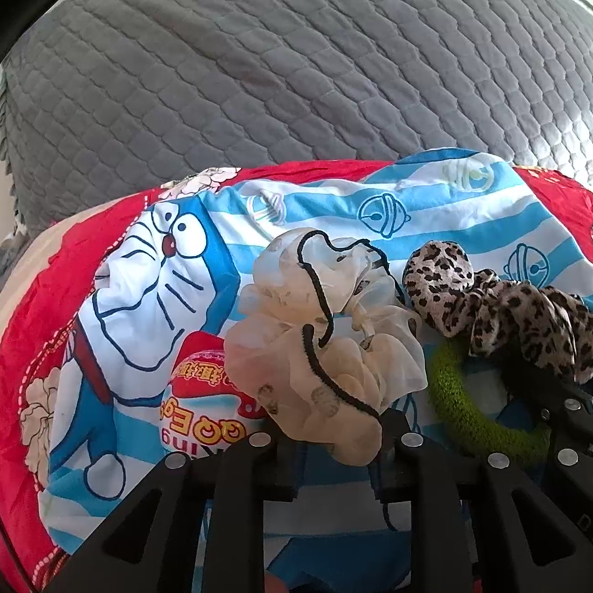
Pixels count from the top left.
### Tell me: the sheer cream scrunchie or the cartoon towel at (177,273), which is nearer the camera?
sheer cream scrunchie

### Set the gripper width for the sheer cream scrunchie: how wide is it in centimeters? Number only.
7

